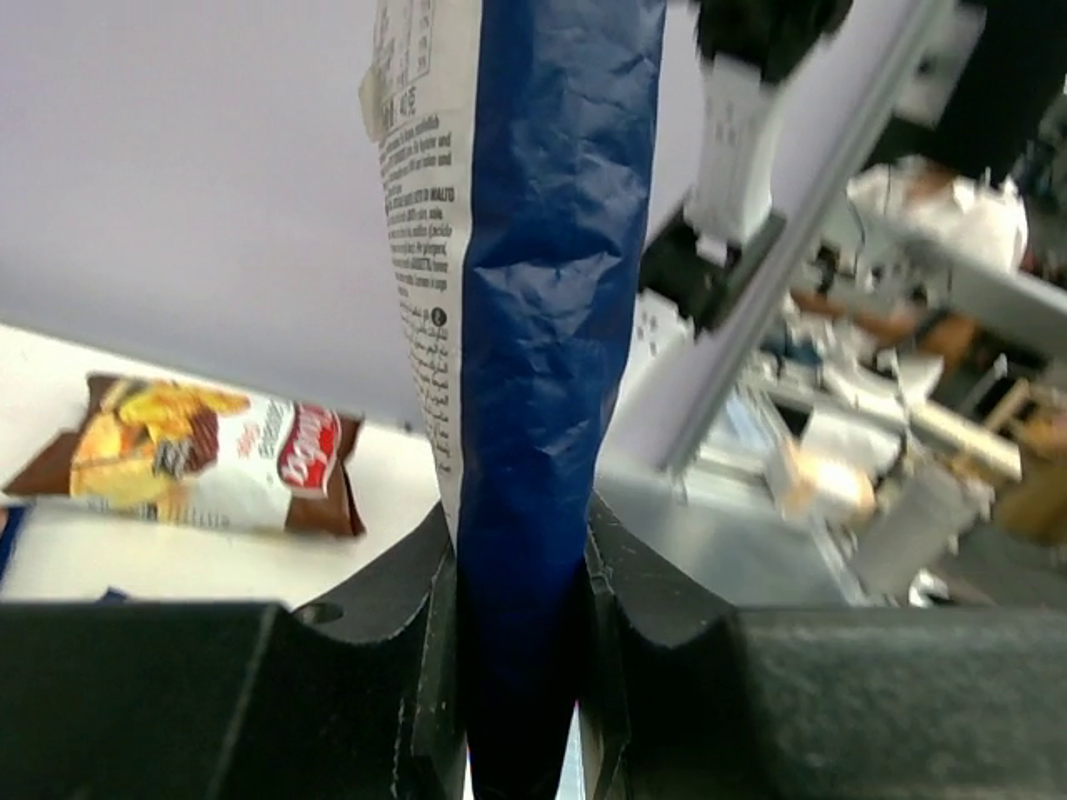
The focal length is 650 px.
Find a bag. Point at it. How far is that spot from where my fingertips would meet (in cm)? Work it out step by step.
Where the fingertips would meet: at (527, 490), depth: about 14.9 cm
Bag: at (164, 450), depth: about 56.3 cm
Ahead = object depth - fingertip depth = 56.3 - 14.9 = 41.4 cm
Right of the fingertips: about -32.3 cm
Down from the fingertips: about 2.0 cm
Distance = sqrt(ahead^2 + right^2 + down^2) = sqrt(41.4^2 + (-32.3)^2 + 2.0^2) = 52.5 cm
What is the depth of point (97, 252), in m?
0.776
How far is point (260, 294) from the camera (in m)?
0.804
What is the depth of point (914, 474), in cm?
82.8
